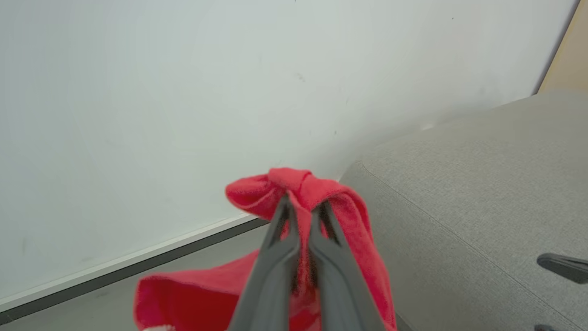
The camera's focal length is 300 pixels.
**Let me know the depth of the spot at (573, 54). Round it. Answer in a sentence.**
The picture puts the spot at (573, 54) at a depth of 117 cm.

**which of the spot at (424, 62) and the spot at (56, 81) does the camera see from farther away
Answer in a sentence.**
From the camera's viewpoint, the farther of the spot at (424, 62) and the spot at (56, 81) is the spot at (424, 62).

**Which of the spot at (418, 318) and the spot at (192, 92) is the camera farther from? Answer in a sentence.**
In this photo, of the spot at (418, 318) and the spot at (192, 92), the more distant one is the spot at (192, 92).

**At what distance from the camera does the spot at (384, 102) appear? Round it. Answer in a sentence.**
The spot at (384, 102) is at a depth of 92 cm.

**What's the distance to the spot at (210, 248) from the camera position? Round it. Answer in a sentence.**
The camera sees the spot at (210, 248) at a depth of 84 cm.

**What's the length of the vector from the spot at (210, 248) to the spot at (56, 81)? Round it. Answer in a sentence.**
The Euclidean distance from the spot at (210, 248) to the spot at (56, 81) measures 54 cm.

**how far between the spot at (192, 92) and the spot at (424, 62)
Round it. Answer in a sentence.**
The distance from the spot at (192, 92) to the spot at (424, 62) is 71 cm.

